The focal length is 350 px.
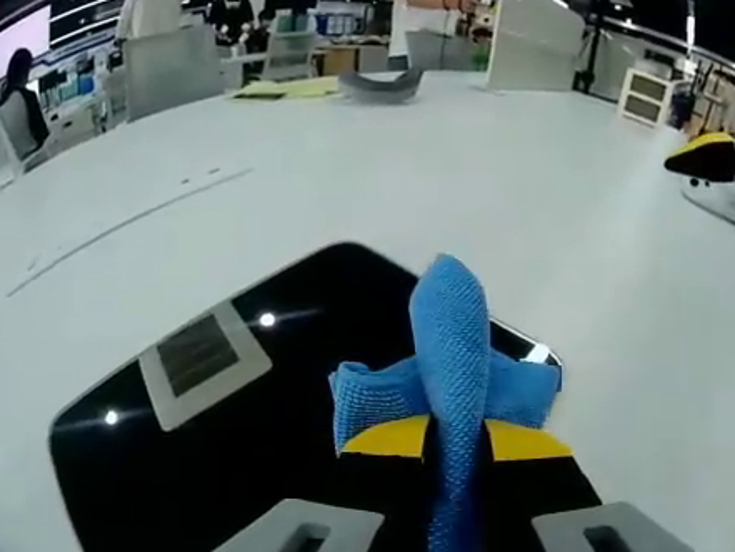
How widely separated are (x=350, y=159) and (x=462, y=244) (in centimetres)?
18.3

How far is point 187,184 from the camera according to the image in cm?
32.8

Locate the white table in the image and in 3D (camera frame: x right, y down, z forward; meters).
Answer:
(394,175), at (0.024, -0.095, 0.328)

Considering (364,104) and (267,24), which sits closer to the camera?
(364,104)

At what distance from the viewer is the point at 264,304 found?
0.607ft

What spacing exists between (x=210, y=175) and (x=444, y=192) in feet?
0.80

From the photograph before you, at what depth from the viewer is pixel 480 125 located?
504 mm

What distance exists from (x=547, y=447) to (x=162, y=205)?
34.6 centimetres

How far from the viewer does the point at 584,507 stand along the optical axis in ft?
0.17

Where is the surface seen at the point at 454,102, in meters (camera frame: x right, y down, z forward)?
(0.164, -0.356, 0.645)

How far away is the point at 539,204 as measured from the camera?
11.32 inches

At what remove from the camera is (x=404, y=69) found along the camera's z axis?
1.29 metres

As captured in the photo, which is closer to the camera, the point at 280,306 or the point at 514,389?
the point at 514,389

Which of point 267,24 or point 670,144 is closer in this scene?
point 670,144

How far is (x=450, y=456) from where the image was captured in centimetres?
9.5

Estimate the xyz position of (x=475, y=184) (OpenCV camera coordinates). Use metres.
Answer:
(0.101, -0.088, 0.316)

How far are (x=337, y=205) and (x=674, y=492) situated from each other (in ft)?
0.95

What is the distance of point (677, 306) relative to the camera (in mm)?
177
